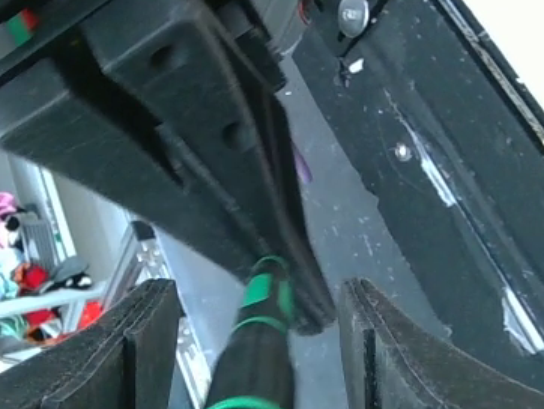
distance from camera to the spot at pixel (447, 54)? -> Measured from the camera, the spot at pixel (447, 54) is 34.9 cm away.
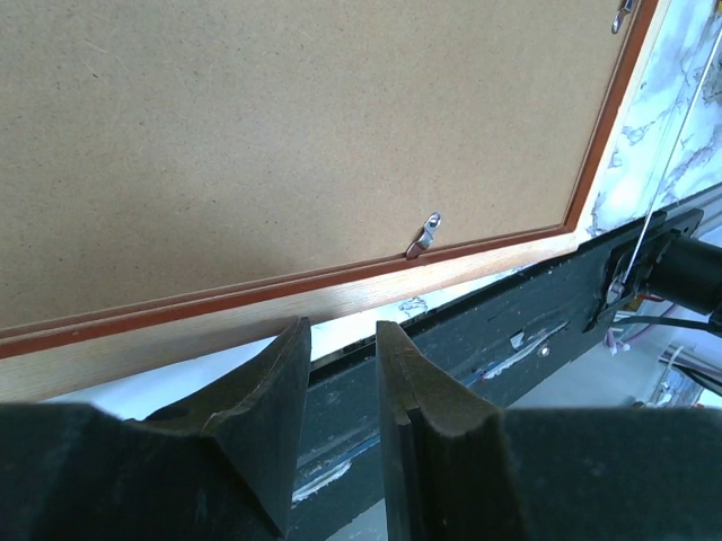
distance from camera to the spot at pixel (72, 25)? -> Measured from the camera, the spot at pixel (72, 25) is 8.8 cm away.
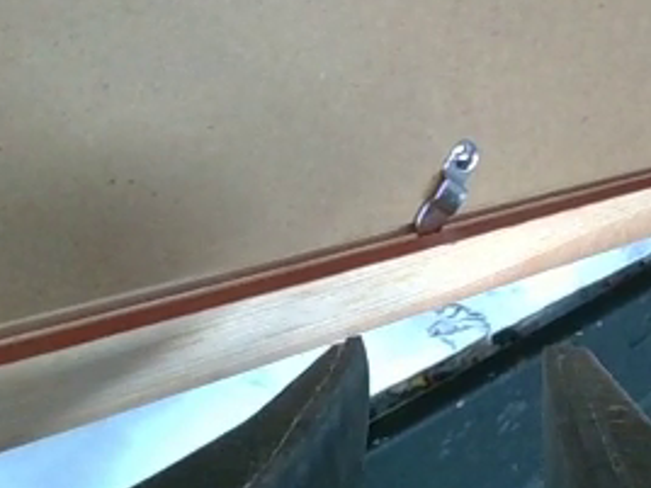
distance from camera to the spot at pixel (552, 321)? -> Measured from the camera, the spot at pixel (552, 321) is 26.2 cm away.
